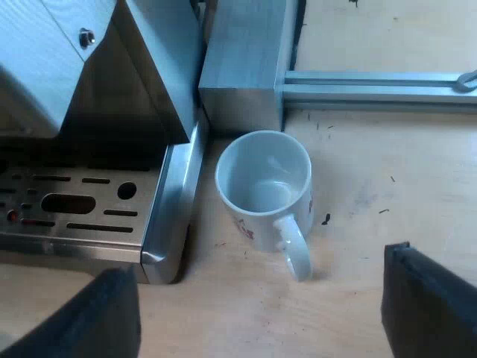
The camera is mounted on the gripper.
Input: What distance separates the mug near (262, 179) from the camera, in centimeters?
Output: Approximately 45.6 centimeters
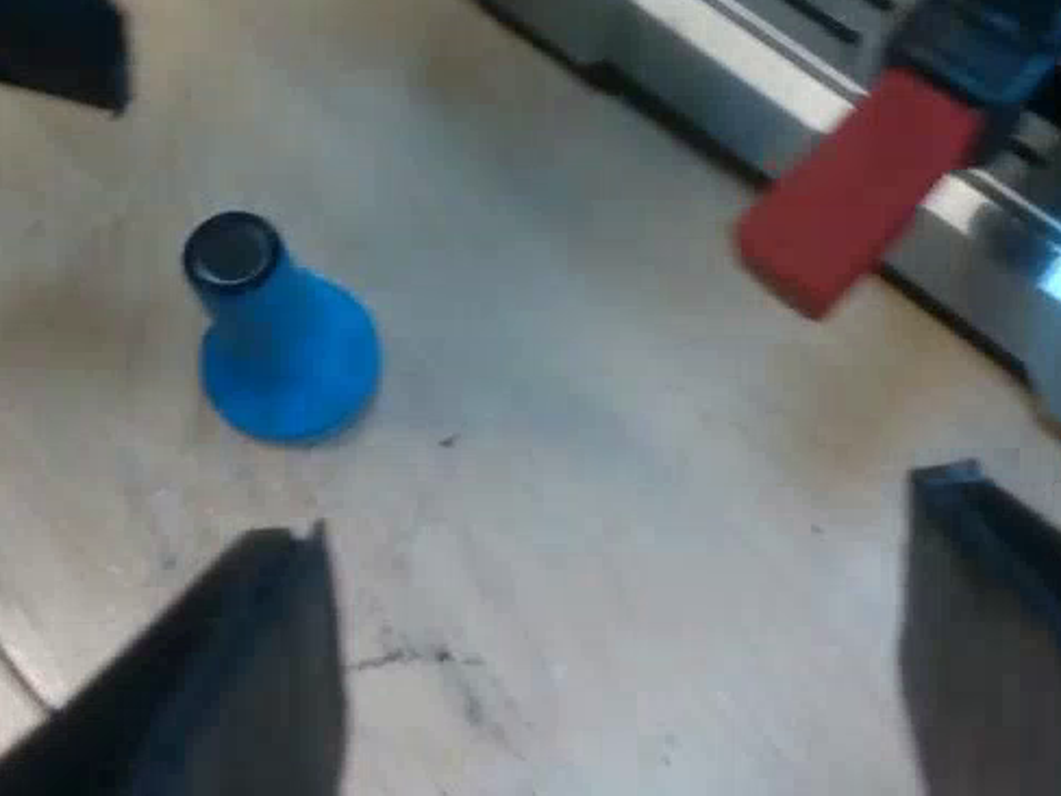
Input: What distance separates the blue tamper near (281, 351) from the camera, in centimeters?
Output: Approximately 35.0 centimeters
